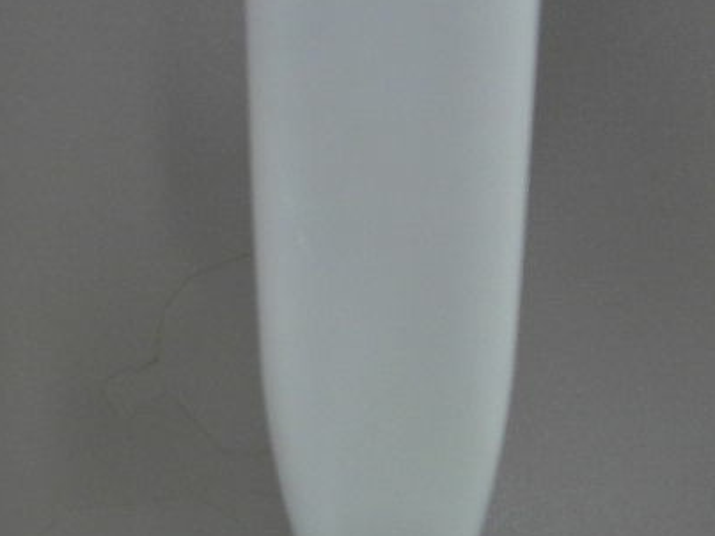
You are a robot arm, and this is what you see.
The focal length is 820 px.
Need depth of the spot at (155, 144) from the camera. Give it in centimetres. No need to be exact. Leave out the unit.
28
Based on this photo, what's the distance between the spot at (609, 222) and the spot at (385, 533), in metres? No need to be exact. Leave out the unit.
0.17
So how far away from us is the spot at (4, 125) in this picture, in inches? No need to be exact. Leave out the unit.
11
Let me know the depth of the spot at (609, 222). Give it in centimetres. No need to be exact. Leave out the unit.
27
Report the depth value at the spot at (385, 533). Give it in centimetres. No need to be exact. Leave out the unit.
14
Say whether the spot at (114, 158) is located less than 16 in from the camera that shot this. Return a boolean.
True
